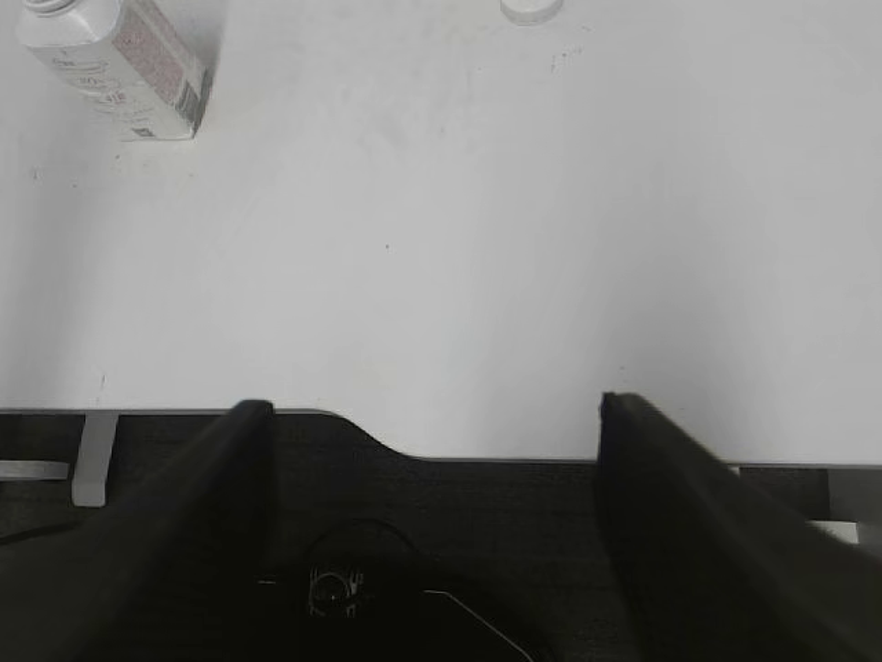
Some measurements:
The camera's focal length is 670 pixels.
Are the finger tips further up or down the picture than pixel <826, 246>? down
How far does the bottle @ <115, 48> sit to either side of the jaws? left by 163 millimeters
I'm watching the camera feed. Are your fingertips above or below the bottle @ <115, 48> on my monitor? below
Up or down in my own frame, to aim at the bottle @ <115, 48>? up
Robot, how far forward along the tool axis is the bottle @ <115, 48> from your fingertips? 285 millimeters
